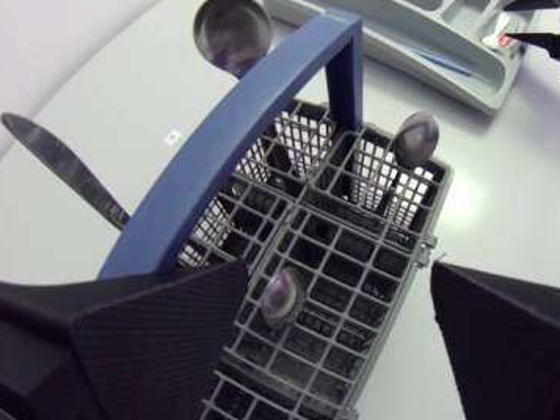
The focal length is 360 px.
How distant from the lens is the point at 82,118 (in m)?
0.424

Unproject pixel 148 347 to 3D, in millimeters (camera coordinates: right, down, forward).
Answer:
(-27, 27, 65)

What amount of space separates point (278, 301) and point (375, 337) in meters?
0.050

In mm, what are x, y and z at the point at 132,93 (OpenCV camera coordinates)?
(-202, -147, 426)

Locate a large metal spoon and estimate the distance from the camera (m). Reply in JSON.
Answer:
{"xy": [231, 30], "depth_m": 0.168}

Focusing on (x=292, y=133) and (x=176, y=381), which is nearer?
(x=176, y=381)

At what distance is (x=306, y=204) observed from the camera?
19.5 cm

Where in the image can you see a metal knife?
[65, 165]

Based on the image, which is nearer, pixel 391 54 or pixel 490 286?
pixel 490 286

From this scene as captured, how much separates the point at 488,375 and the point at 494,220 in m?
0.281

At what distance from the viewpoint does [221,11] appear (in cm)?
15.8

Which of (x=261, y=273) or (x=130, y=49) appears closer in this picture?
(x=261, y=273)

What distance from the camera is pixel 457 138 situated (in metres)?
0.333

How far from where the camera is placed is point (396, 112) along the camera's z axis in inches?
14.03

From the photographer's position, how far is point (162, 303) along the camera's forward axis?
69 mm

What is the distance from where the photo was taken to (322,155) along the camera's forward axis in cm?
20.7

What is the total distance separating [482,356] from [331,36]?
117 mm

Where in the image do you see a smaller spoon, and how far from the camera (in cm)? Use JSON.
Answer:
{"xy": [414, 137], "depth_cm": 18.8}

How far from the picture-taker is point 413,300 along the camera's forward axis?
10.90 inches

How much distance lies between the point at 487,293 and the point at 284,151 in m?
0.174
